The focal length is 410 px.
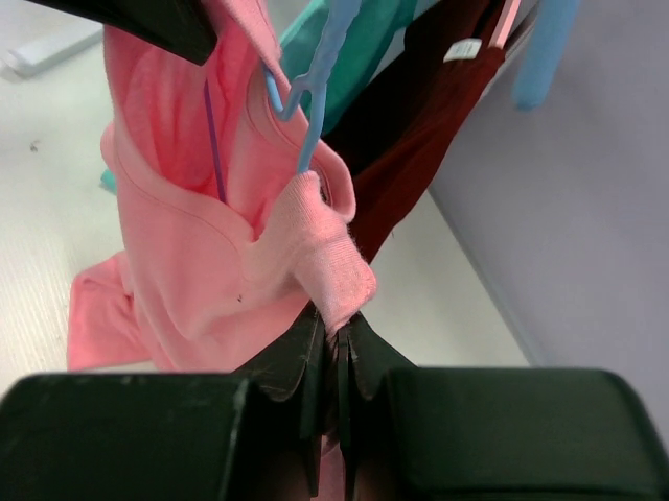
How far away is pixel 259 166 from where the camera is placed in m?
0.161

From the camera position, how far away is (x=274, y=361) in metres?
0.086

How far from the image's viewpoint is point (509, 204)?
25.83 inches

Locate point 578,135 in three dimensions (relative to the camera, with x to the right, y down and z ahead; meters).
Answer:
(0.330, -0.152, 0.543)

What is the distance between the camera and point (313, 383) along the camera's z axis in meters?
0.087

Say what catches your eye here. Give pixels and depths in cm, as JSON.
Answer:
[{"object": "t-shirt", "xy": [324, 251], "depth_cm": 11.8}]

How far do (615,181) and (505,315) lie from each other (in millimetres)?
271

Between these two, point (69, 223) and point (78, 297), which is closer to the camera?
point (78, 297)

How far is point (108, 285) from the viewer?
1.534 ft

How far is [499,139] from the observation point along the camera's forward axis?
0.642 meters

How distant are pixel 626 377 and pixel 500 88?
0.456m

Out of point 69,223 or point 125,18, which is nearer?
point 125,18

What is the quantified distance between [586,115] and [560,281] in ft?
0.790

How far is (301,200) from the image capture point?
12.1 centimetres

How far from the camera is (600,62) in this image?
0.501 metres

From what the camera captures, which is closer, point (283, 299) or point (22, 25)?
point (283, 299)

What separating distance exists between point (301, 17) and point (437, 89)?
0.482ft

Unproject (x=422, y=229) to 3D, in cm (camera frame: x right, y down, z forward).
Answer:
(15.7, -3.4, 70.2)
